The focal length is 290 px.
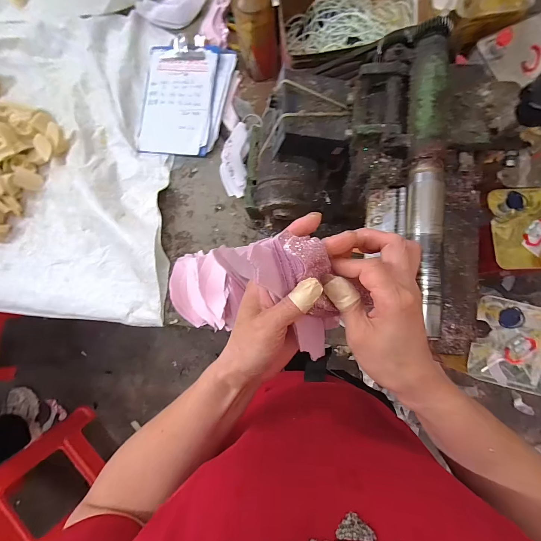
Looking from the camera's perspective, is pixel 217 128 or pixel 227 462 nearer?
pixel 227 462

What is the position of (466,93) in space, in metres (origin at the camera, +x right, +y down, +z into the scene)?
(0.229, -0.207, 0.340)

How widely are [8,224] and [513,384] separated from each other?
4.364ft

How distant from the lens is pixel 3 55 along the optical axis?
0.626 meters

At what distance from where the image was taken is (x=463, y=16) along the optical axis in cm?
95.1

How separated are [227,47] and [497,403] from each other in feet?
4.926

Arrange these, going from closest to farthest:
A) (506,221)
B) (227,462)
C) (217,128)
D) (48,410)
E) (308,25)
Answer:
(227,462) < (308,25) < (217,128) < (506,221) < (48,410)

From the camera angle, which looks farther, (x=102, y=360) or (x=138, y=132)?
(x=102, y=360)

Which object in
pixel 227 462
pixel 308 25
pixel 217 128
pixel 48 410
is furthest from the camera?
pixel 48 410

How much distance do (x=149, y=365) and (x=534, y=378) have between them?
1.349 m

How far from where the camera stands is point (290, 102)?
1.150 ft

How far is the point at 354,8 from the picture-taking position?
47.2cm

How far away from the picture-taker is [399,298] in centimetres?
20.2

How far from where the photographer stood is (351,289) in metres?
0.230

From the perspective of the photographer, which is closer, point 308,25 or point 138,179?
point 308,25

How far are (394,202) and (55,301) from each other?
0.640 meters

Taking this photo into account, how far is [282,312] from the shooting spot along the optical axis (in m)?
0.216

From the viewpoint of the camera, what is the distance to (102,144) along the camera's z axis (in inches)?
23.97

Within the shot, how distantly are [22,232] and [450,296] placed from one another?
78.3 cm

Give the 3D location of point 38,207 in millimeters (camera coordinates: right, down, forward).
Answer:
(-485, -131, 610)

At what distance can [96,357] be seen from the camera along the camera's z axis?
1280 mm

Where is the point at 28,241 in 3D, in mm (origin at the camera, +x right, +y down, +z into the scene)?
(-507, -60, 611)

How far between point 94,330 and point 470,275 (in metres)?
1.384
